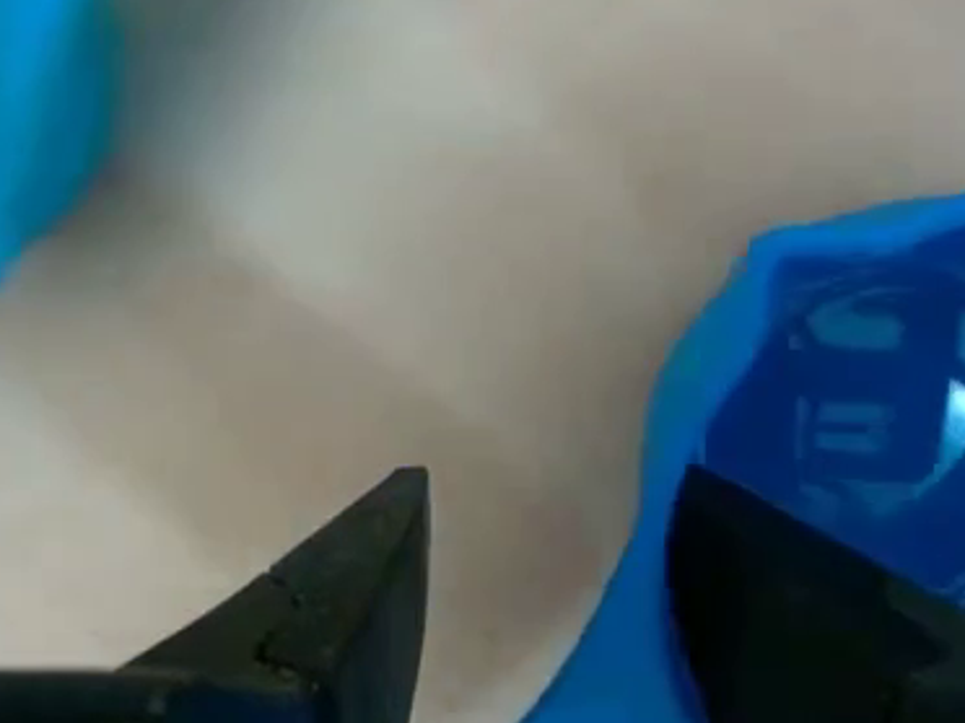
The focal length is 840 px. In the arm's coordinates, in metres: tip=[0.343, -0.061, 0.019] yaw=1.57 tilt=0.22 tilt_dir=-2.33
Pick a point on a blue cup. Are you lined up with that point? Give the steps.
Blue cup: at (950, 426)
Where the gripper would land: (553, 444)
Gap right in the image ≈ 0.056 m
Gap up in the image ≈ 0.007 m
Image right, in the arm's axes = (cos(yaw), sin(yaw)) = (cos(1.57), sin(1.57)) = (0.001, 1.000)
Image up, in the arm's axes = (-sin(yaw), cos(yaw)) = (-1.000, 0.001)
Move = gap right × image right + gap up × image up = 0.056 × (0.001, 1.000) + 0.007 × (-1.000, 0.001) = (-0.007, 0.056) m
Goal = tip + move = (0.343, -0.061) + (-0.007, 0.056) = (0.336, -0.005) m
Length of the move = √((-0.007)² + 0.056²) = 0.056 m
Lined up (within 0.02 m)? 0.056 ≥ 0.02, so no
